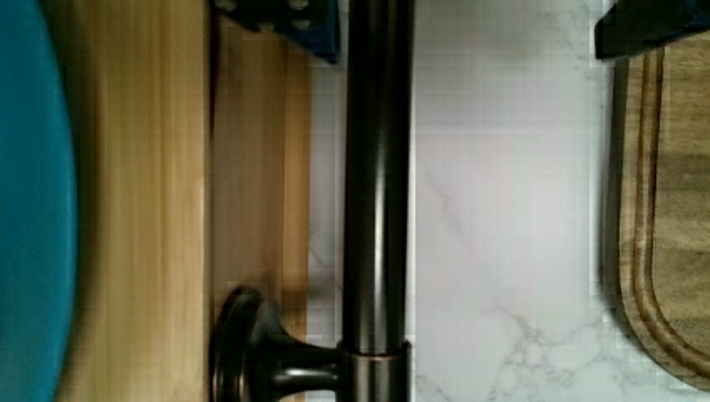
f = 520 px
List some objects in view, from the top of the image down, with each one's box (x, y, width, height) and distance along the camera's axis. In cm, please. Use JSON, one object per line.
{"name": "blue plate", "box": [0, 0, 77, 402], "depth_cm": 11.1}
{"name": "light wooden board", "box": [45, 0, 166, 402], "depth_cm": 12.5}
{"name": "dark bronze metal bar", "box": [342, 0, 72, 355], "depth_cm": 15.8}
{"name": "wooden cutting board", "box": [44, 0, 267, 402], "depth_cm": 12.5}
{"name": "wooden cutting board", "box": [606, 35, 104, 355], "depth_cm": 22.3}

